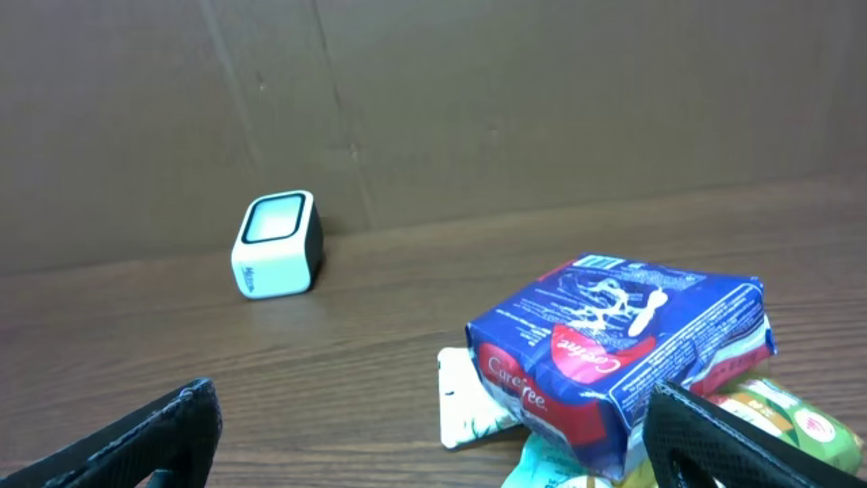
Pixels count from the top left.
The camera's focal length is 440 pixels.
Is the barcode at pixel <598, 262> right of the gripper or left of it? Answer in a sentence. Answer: To center on the barcode at pixel <598, 262>, the arm must translate right.
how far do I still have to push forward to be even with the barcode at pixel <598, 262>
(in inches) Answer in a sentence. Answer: Along where the gripper points, the separation between its tips and the barcode at pixel <598, 262> is 7.6 inches.
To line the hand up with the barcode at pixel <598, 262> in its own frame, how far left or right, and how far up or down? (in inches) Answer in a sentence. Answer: To line the gripper up with the barcode at pixel <598, 262> in its own frame, it should move 4.4 inches to the right and 2.5 inches down.
